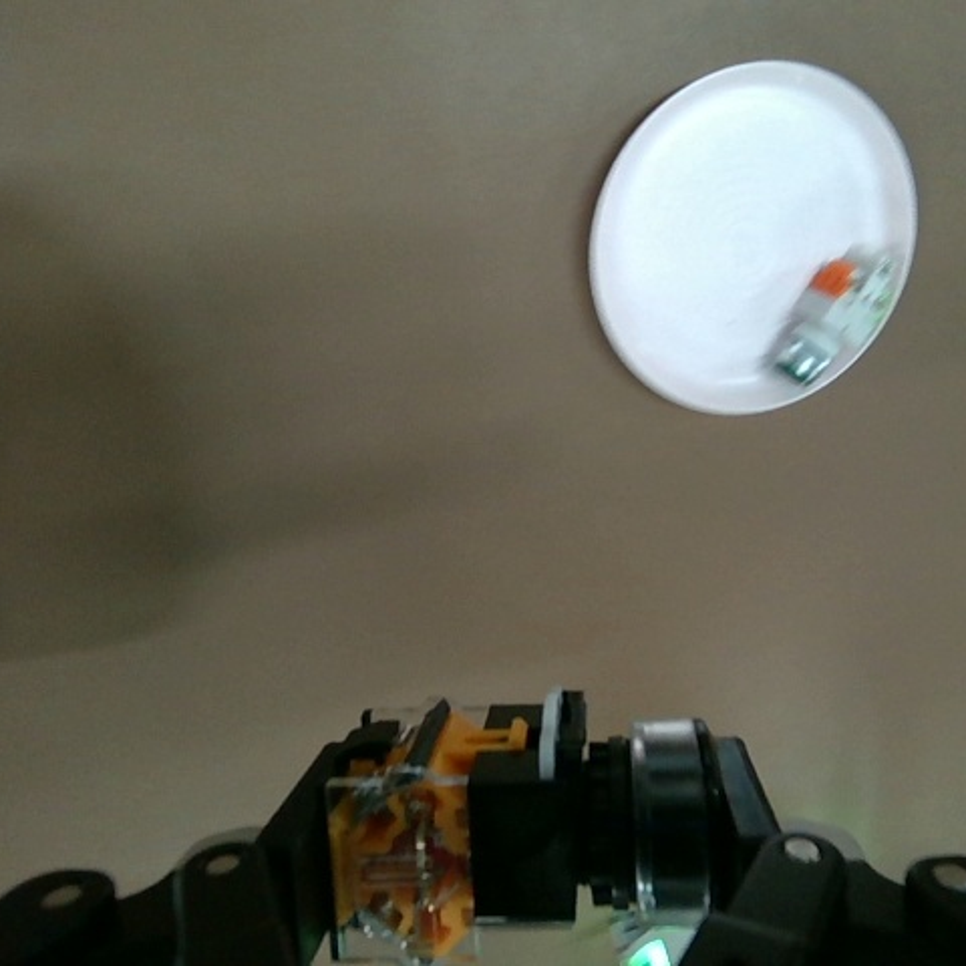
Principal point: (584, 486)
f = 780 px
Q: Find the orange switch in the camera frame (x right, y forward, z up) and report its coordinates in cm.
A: [-1.6, 12.1, -5.5]
